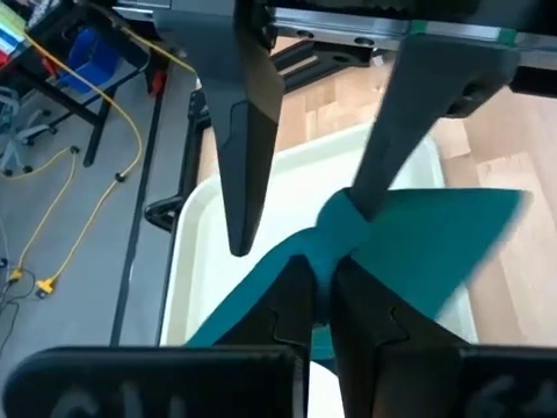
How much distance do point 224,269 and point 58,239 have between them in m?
2.633

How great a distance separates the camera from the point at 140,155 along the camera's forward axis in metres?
2.492

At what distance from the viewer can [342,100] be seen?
0.501 m

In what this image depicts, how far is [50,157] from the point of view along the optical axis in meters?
3.342

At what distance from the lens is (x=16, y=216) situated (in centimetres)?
321.4

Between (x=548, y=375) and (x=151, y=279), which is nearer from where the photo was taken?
(x=548, y=375)

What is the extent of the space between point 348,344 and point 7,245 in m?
3.756

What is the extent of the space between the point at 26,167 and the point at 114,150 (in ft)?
4.806

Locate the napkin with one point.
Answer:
(337, 223)

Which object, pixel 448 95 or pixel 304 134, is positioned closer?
pixel 448 95

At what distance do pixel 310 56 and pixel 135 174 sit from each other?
2.136 metres

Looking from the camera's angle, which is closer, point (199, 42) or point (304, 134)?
point (199, 42)

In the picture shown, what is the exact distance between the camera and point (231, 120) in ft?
0.386

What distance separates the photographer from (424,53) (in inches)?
3.78

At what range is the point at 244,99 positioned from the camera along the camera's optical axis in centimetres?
11.5

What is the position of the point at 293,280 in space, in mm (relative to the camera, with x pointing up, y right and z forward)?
(-17, 3, 88)

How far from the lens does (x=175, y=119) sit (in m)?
2.455

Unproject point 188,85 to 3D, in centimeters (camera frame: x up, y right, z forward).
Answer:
(83.6, -61.0, 254.9)
